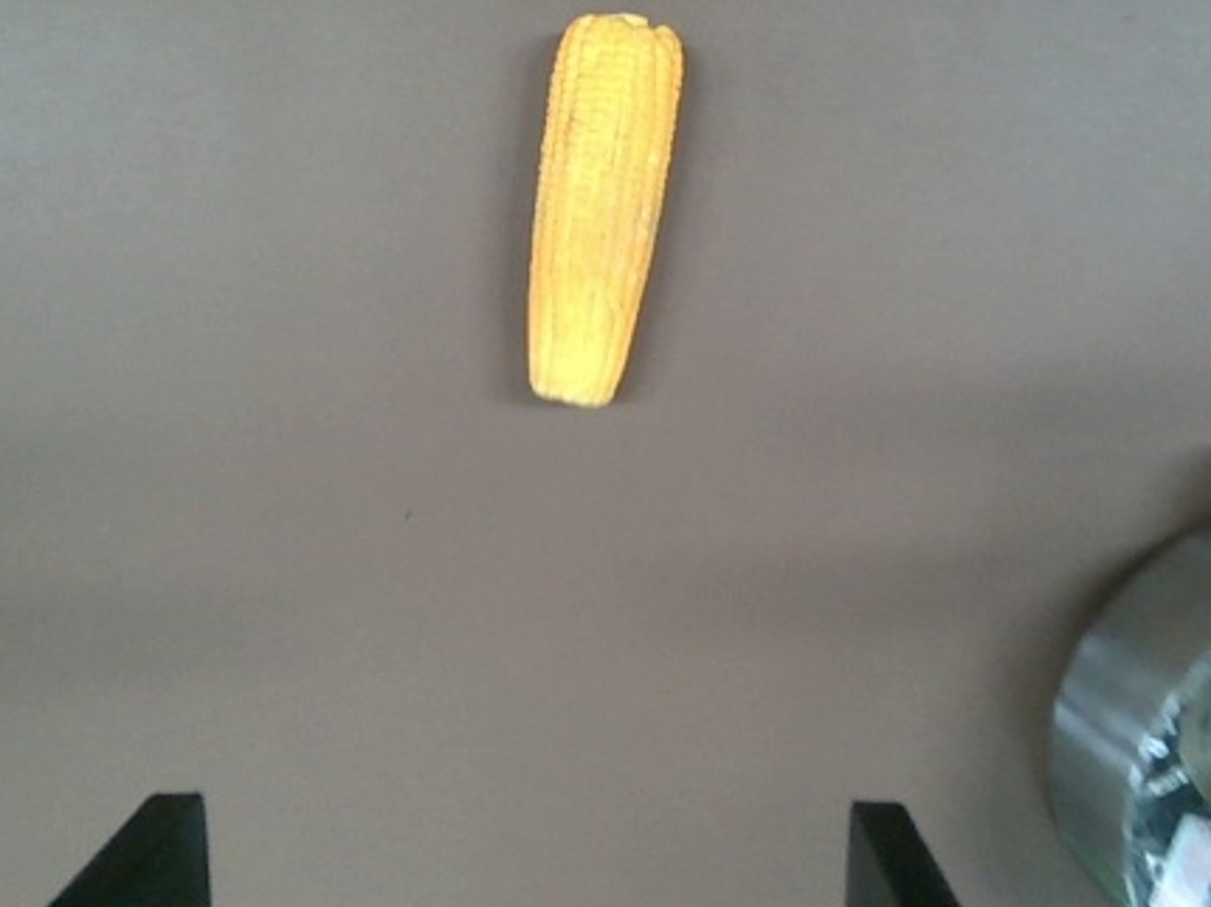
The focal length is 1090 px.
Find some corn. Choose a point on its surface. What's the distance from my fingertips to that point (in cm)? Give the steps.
Where the fingertips would meet: pixel (538, 826), depth: about 16.4 cm
Corn: pixel (618, 71), depth: about 41.4 cm
Ahead = object depth - fingertip depth = 41.4 - 16.4 = 25.0 cm
Right of the fingertips: about 1.4 cm
Down from the fingertips: about -19.6 cm
Total distance = sqrt(ahead^2 + right^2 + down^2) = sqrt(25.0^2 + 1.4^2 + (-19.6)^2) = 31.8 cm
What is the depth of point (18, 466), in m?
0.478
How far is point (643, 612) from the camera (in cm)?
50.8
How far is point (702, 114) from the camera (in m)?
0.462
